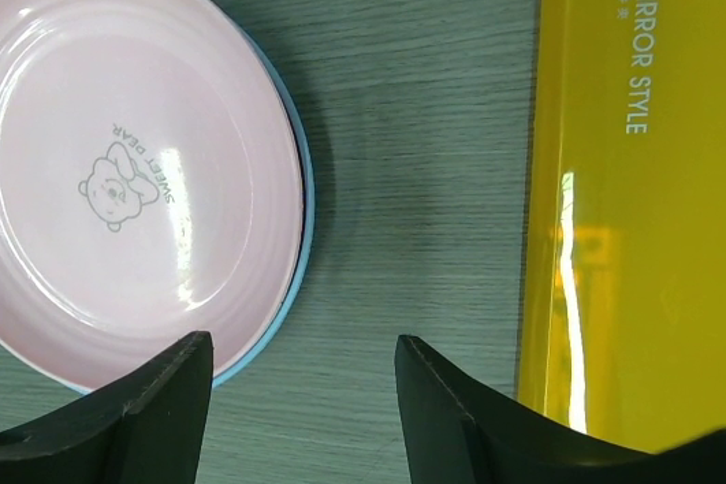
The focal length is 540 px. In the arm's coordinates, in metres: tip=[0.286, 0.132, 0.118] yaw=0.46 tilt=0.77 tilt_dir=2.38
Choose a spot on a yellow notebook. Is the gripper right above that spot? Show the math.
Yellow notebook: at (635, 327)
Where the gripper would land: (375, 286)
Offset right in the picture ≈ 0.102 m
Offset up in the picture ≈ -0.007 m
Picture right, in the arm's axes = (cos(yaw), sin(yaw)) = (cos(0.46), sin(0.46)) = (0.896, 0.444)
Picture up, in the arm's axes = (-sin(yaw), cos(yaw)) = (-0.444, 0.896)
Move = offset right × picture right + offset up × picture up = 0.102 × (0.896, 0.444) + (-0.007) × (-0.444, 0.896) = (0.095, 0.039) m
New position = tip + move = (0.286, 0.132) + (0.095, 0.039) = (0.381, 0.171) m
Distance to move = √(0.095² + 0.039²) = 0.103 m
Lined up (within 0.02 m)? 0.103 ≥ 0.02, so no
